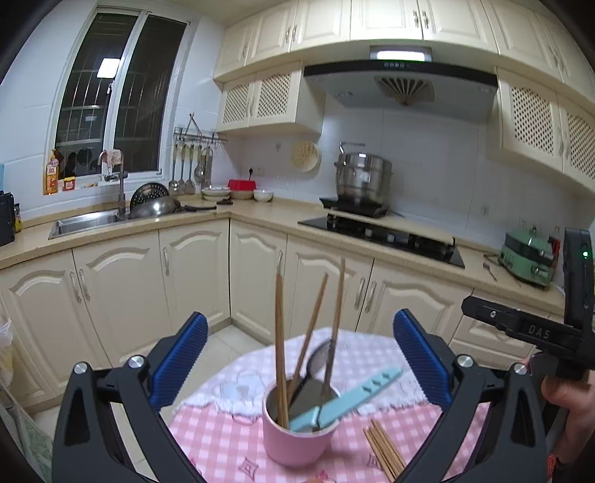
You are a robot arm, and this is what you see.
depth of point (467, 236)
Answer:
105.3 cm
how far point (241, 270) from point (427, 248)
Answer:
96.5 cm
Which of point (427, 248) and point (256, 336) is the camera farther from?
Answer:
point (256, 336)
